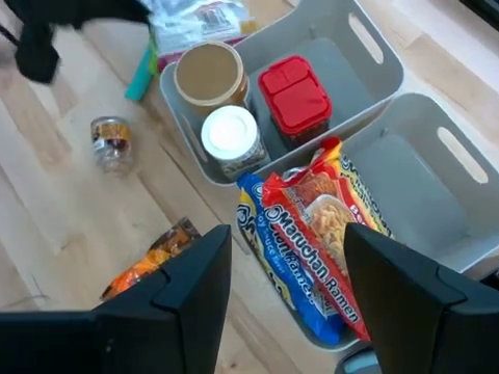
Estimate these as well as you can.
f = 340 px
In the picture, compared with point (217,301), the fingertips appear higher.
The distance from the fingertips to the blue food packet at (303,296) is 0.124 metres.
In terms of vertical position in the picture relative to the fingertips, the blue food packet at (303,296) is further down.
